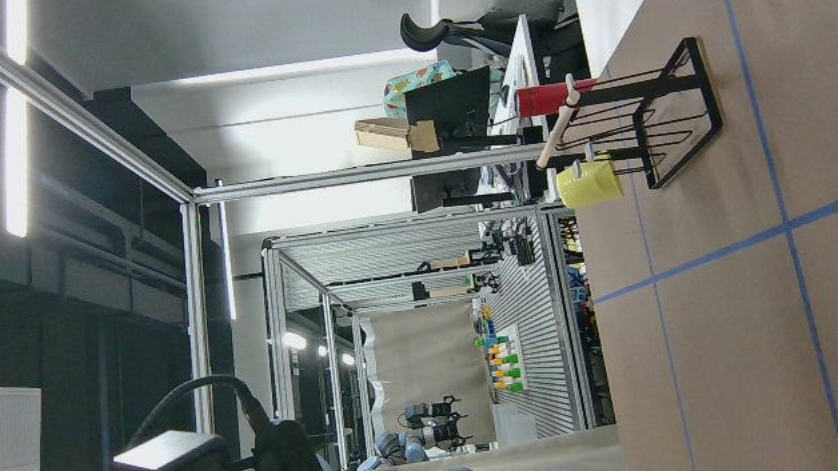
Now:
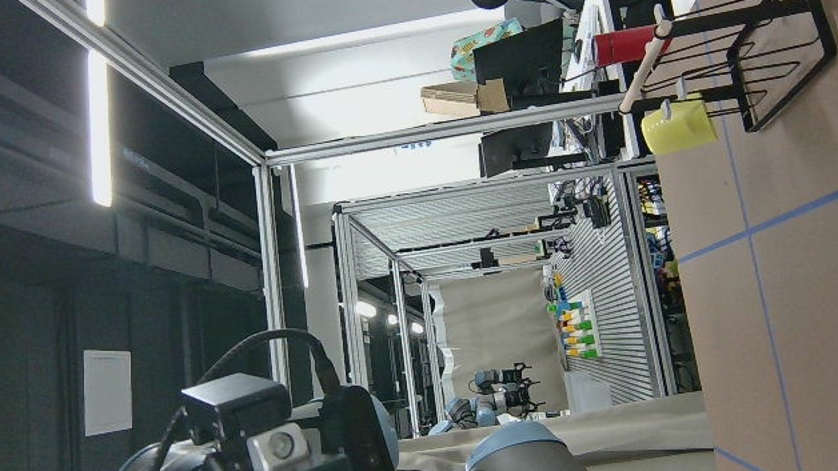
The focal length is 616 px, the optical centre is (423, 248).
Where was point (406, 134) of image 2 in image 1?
[337, 175]
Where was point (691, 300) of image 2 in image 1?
[605, 339]
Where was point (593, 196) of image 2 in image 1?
[518, 235]
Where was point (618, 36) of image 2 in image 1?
[538, 91]
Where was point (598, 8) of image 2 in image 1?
[523, 58]
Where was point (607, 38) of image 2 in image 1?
[529, 92]
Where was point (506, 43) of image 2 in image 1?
[437, 87]
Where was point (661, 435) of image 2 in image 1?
[581, 468]
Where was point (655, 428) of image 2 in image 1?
[576, 461]
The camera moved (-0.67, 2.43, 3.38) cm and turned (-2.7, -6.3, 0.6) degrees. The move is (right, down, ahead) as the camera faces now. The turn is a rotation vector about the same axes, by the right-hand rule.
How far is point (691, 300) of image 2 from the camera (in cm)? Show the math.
Match in image 1: (605, 339)
Lens distortion: small
Without the rotation = (605, 339) rotated by (2.7, 6.3, -0.6) degrees = (681, 310)
Shift in x = 681 - 691 = -10 px
Pixels from centre = 681 - 423 = 258 px
Depth = (focal length * move right - pixels from centre * move ahead) / shift = (616 * (-0.67) - 258 * 3.38) / (-10) = (-412.72 - 872.04) / (-10) = -1284.76 / (-10) = 128.5 cm
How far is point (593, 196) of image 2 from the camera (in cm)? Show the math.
Match in image 1: (518, 235)
Lens distortion: small
Without the rotation = (518, 235) rotated by (2.7, 6.3, -0.6) degrees = (589, 204)
Shift in y = 204 - 196 = 8 px, too small to triangulate
Estimated depth ≈ 222.7 cm
